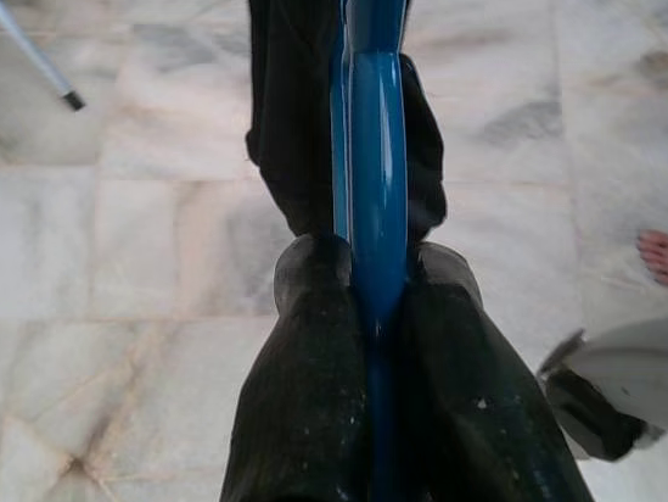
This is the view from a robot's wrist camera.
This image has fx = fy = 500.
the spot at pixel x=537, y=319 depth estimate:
31.7 inches.
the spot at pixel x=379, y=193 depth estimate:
3.1 inches.
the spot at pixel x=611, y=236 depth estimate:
33.6 inches.
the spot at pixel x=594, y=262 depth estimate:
33.0 inches.
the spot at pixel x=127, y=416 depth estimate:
29.8 inches.
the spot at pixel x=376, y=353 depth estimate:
3.0 inches.
